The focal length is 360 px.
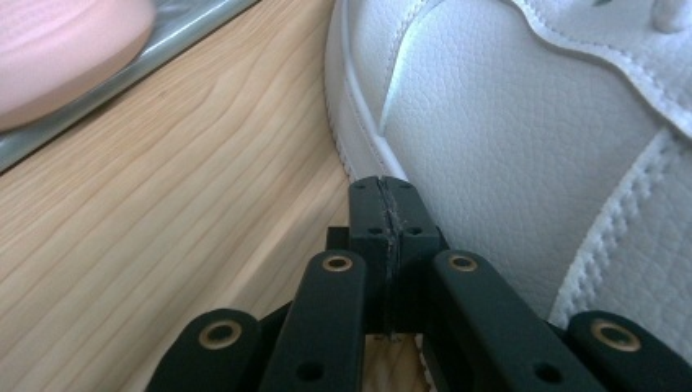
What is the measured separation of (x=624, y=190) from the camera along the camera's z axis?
6.9 cm

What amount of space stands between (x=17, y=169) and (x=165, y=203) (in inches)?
1.93

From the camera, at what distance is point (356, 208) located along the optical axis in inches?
3.57

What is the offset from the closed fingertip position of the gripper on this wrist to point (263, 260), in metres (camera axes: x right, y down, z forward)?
(-0.037, 0.014, 0.005)

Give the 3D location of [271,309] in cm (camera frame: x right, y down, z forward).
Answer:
(-2.4, 3.6, 11.2)

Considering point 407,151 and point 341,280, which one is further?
point 407,151

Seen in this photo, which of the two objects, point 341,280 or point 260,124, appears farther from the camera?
point 260,124

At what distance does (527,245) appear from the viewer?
82mm

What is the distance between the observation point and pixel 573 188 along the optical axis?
0.250ft

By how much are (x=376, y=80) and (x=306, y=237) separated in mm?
58

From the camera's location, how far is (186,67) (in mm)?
147

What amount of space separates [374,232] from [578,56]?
62mm

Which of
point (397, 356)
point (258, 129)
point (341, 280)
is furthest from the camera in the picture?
point (258, 129)

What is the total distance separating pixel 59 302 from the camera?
103mm

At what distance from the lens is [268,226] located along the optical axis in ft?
0.41

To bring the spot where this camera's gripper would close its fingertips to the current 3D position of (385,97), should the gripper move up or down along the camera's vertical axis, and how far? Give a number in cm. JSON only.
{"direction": "up", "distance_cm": 3.9}

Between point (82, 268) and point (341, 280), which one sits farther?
point (82, 268)

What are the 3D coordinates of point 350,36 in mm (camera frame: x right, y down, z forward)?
(1, -59, 130)

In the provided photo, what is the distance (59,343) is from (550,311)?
5.02 inches

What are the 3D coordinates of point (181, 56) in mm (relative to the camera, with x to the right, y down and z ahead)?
(-70, -59, 149)

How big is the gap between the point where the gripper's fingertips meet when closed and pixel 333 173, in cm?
3.3

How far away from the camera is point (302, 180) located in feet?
0.44

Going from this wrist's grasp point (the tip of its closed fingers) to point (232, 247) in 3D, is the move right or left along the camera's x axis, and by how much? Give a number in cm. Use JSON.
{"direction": "left", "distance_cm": 4.8}

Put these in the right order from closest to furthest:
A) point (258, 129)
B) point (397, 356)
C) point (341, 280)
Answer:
1. point (341, 280)
2. point (397, 356)
3. point (258, 129)

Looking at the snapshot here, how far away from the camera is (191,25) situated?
15.0cm

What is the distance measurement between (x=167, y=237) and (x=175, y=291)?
18mm

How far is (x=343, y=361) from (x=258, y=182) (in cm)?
9.2
